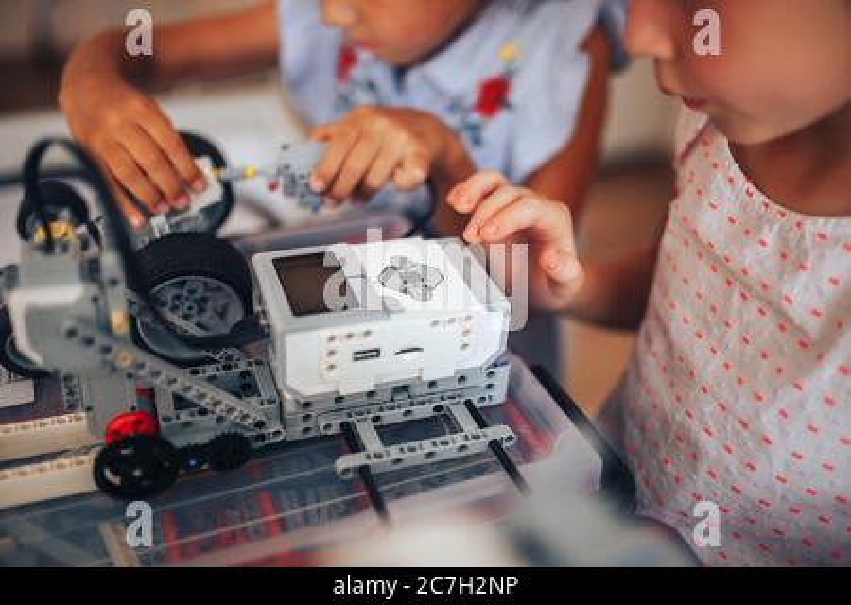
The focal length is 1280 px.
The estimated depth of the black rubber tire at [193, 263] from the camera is 0.596 meters.
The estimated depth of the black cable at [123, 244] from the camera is 0.533 meters.
